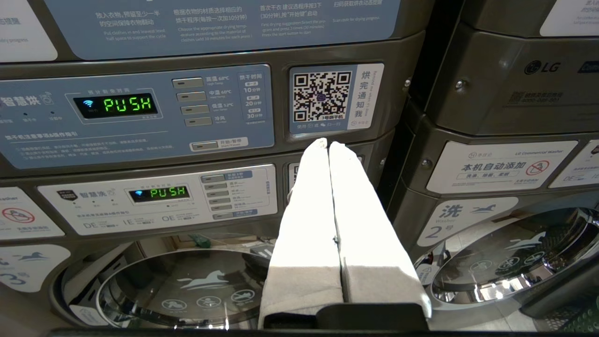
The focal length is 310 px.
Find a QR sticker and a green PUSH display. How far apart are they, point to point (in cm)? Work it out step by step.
QR sticker: pixel (323, 95), depth ≈ 33.7 cm
Green PUSH display: pixel (127, 104), depth ≈ 30.1 cm
Difference across the image ≈ 19.6 cm
Depth difference = 33.7 - 30.1 = 3.6 cm
Straight-line distance = √(difference across the image² + depth difference²) = √(19.6² + 3.6²) = 19.9 cm
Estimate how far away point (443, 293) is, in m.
0.842
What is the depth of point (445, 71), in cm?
38.3
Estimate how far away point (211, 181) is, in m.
0.395
